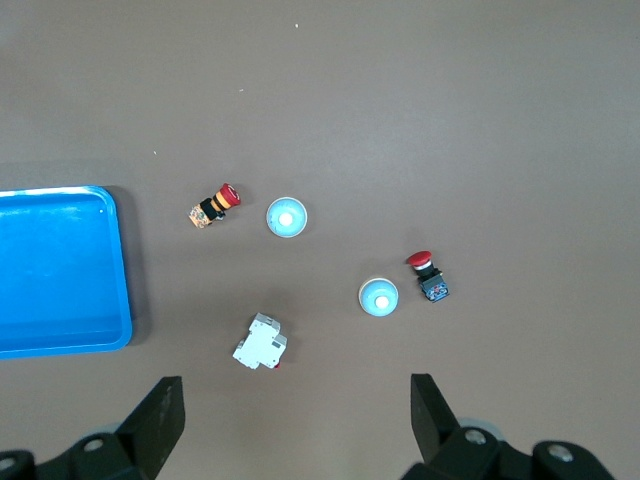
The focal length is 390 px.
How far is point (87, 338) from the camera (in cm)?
62.4
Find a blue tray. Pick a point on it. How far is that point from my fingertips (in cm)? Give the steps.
Where the fingertips would meet: pixel (296, 382), depth ≈ 16.4 cm
Blue tray: pixel (63, 287), depth ≈ 62.8 cm
Forward = object depth - fingertip depth = 62.8 - 16.4 = 46.4 cm
Right of the fingertips ≈ -41.3 cm
Down from the fingertips ≈ 1.5 cm
Total distance = sqrt(forward^2 + right^2 + down^2) = sqrt(46.4^2 + (-41.3)^2 + 1.5^2) = 62.1 cm
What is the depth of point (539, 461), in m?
0.095
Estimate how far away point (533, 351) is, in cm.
66.3
